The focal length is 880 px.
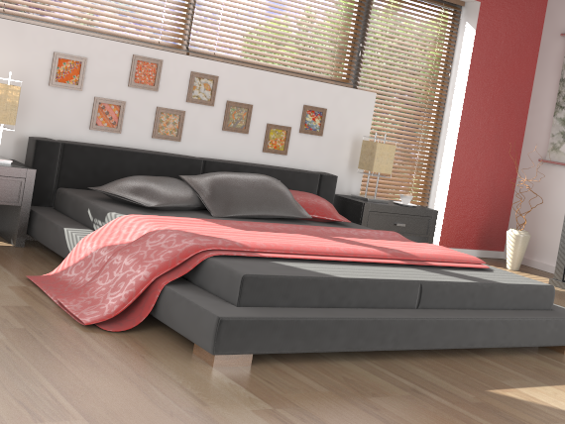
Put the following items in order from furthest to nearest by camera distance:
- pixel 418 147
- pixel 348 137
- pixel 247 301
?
pixel 418 147 → pixel 348 137 → pixel 247 301

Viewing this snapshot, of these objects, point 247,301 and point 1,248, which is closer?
point 247,301

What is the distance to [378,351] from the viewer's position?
379 cm

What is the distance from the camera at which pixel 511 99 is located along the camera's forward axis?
7.41 meters

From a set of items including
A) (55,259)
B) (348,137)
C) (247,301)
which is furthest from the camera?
(348,137)

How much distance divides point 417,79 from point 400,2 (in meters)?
0.68

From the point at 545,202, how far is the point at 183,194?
3.67 meters

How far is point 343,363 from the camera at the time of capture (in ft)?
11.6

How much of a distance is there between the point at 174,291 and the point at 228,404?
0.72 m

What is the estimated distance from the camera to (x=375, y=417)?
9.61ft

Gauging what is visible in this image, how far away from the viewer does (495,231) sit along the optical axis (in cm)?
757

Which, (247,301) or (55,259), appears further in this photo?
(55,259)

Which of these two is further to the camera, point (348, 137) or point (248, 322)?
point (348, 137)

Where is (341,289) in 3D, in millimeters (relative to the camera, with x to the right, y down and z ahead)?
(243, 317, 3624)

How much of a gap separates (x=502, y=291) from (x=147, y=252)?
1.68 m

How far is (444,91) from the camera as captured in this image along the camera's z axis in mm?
7221

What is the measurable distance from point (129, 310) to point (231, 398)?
0.85 meters

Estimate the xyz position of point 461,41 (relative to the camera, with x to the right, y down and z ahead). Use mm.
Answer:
(1485, -1417, 7165)

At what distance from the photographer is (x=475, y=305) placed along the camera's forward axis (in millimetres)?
4084

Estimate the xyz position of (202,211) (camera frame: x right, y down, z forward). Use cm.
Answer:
(-45, 0, 504)

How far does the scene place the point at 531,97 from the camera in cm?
753

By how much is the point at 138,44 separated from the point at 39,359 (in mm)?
3103

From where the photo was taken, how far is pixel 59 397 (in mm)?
2663
